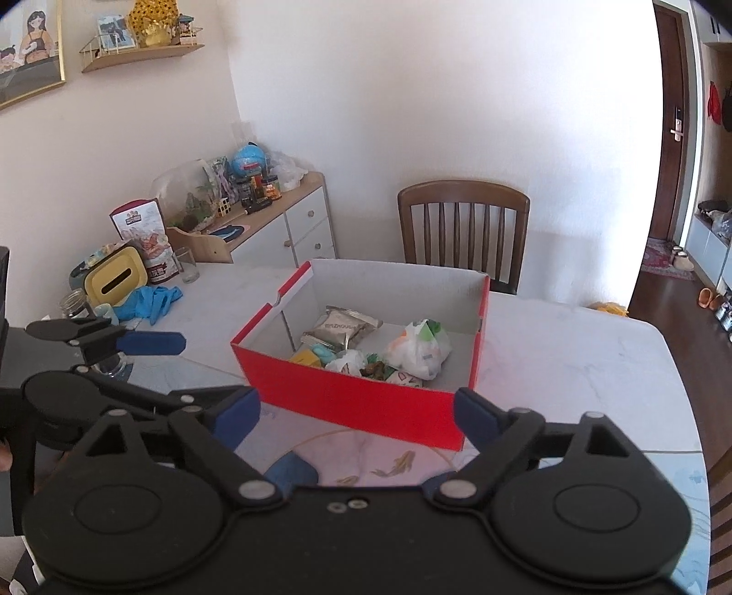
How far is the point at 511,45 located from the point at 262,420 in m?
1.209

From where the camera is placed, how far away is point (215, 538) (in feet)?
0.138

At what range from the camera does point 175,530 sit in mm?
41

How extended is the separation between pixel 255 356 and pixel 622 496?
0.373 m

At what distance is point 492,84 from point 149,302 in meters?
1.177

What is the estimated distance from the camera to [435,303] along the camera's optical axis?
1.621ft

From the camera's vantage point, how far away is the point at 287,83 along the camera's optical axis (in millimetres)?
1080

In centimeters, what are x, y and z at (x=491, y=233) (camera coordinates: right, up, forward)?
(47.4, 28.4, 112.9)

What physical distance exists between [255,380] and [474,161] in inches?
40.55

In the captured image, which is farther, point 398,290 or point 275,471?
point 398,290

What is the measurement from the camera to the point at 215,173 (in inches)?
43.43

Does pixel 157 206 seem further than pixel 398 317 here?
Yes

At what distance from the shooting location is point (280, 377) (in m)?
0.385

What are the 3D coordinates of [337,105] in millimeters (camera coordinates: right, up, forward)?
(-77, 760, 1087)

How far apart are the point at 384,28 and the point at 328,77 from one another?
0.282 m

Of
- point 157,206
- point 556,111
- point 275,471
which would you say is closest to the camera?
point 275,471

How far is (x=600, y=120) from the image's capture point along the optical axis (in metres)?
0.772

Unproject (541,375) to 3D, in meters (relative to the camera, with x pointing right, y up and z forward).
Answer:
(0.255, -0.087, 0.419)

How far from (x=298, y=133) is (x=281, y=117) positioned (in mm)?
104

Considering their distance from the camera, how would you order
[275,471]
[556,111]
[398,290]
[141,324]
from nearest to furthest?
[275,471]
[398,290]
[141,324]
[556,111]

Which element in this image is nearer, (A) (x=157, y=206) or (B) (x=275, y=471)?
(B) (x=275, y=471)

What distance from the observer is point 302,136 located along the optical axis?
1207mm

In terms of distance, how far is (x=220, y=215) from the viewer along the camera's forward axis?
1098 mm
